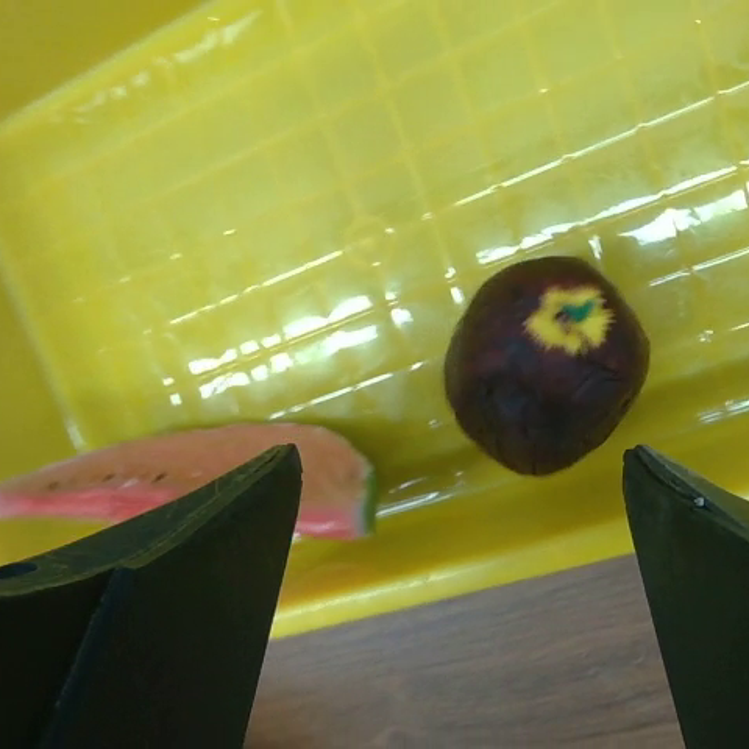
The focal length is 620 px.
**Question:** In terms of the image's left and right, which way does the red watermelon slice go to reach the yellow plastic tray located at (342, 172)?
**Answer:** right

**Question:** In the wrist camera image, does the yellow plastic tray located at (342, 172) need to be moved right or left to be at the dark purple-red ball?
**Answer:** right

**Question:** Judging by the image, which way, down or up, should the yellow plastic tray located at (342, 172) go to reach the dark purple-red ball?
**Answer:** down

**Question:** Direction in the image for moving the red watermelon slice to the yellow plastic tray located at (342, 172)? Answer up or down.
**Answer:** up

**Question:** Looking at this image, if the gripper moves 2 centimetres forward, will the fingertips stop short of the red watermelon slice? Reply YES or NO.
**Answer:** YES

